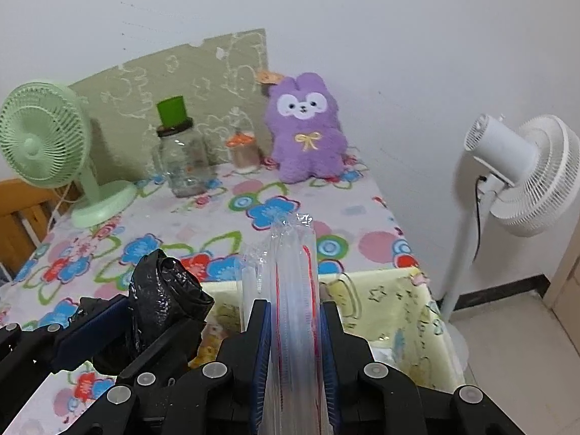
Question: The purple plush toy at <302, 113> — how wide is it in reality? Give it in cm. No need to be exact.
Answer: 13 cm

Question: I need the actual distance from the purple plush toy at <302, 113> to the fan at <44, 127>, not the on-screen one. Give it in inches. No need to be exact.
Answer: They're about 18 in apart.

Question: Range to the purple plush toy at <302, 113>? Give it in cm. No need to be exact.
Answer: Its depth is about 53 cm.

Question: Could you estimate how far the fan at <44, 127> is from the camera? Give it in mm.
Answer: I'd estimate 377 mm.

